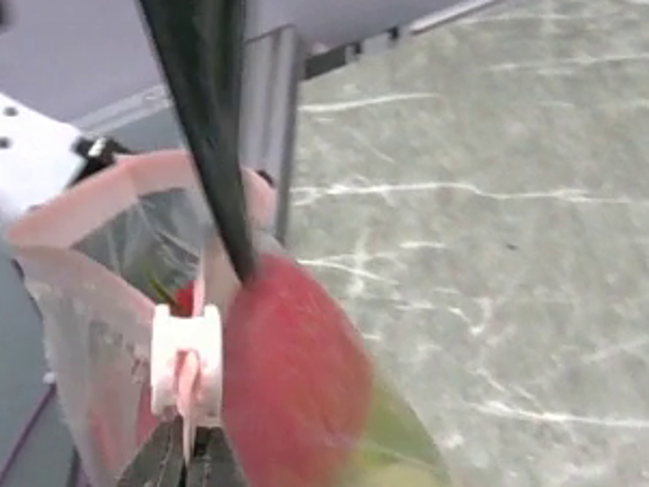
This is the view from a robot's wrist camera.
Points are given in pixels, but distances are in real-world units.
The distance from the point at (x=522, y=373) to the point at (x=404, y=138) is 20.4 centimeters.
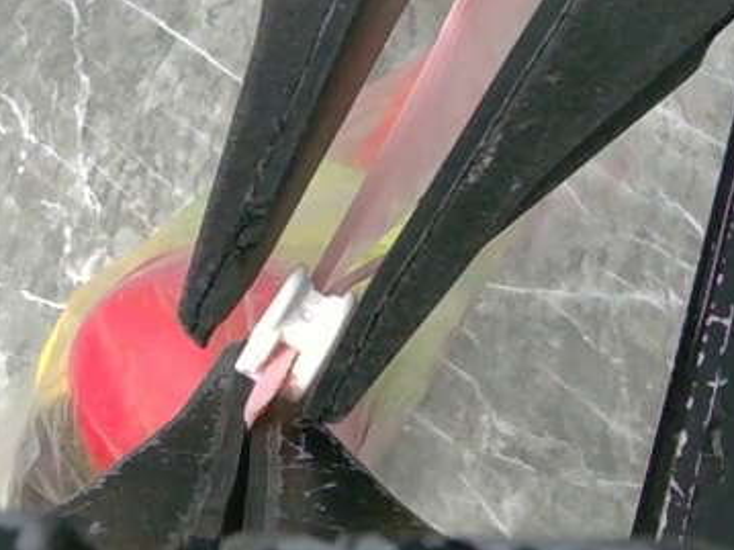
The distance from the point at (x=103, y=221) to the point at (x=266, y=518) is 41.7 centimeters.
